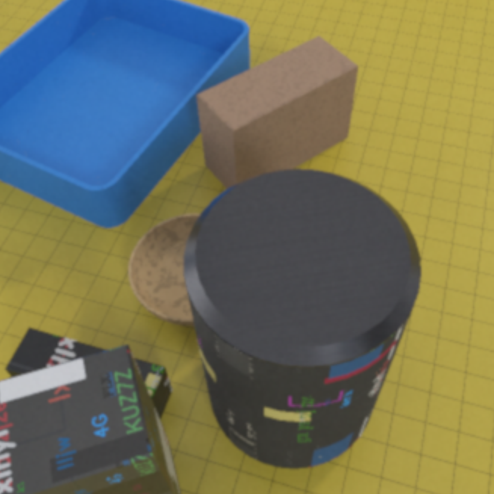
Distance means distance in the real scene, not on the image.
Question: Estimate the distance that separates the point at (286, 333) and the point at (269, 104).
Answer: 166 millimetres.

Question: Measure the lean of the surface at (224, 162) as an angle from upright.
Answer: 0°.

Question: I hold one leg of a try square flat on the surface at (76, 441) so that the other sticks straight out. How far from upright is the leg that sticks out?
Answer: 0°.

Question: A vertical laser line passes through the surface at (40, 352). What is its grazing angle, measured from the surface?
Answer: 90°.

